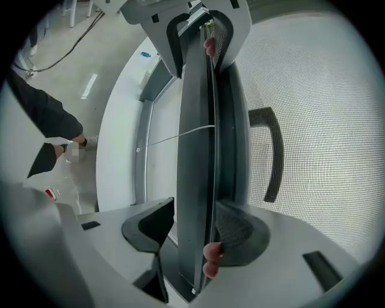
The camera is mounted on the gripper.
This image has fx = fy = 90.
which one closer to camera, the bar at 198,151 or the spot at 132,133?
bar at 198,151
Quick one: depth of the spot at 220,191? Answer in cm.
10.7
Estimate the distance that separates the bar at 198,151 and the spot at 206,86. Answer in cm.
10.4
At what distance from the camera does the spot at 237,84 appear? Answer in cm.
10.5
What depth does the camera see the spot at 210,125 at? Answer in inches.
4.6
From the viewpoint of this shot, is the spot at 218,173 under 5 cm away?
no
